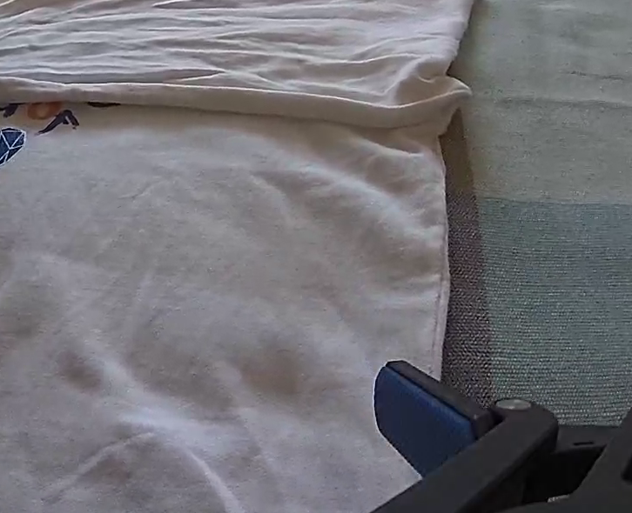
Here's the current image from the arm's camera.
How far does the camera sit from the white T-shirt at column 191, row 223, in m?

around 0.240m

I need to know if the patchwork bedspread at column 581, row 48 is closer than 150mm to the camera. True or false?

false

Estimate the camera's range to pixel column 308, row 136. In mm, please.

around 264mm

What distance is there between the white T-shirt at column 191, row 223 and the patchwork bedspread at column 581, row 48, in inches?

around 9.2in

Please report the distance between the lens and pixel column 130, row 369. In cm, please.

around 20.3cm

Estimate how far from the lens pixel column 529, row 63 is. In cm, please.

around 31.0cm

